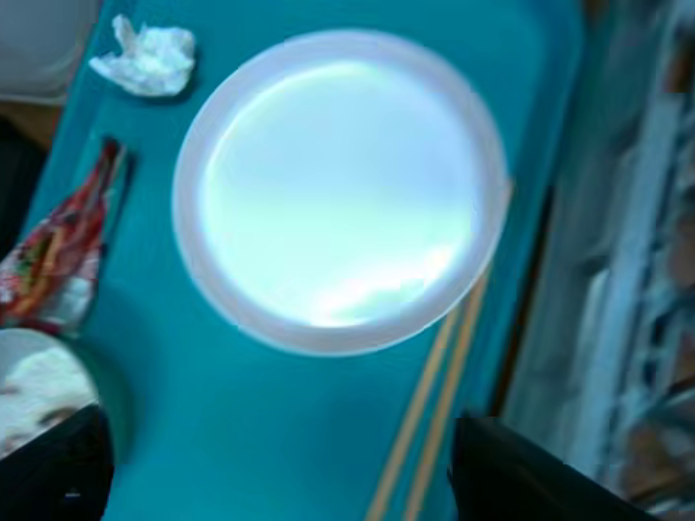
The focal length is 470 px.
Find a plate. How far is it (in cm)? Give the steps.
Pixel: (338, 189)
Edges: (220, 313), (458, 75)
Size in pixels = sqrt((458 - 220)^2 + (313 - 75)^2) = 337 px
Real size ≈ 19.3 cm
Distance = focal length * real size / size in pixels = 470 * 19.3 / 337 = 26.9 cm
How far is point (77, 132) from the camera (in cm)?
32.7
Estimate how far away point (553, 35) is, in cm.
26.2
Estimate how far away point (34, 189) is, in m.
0.318
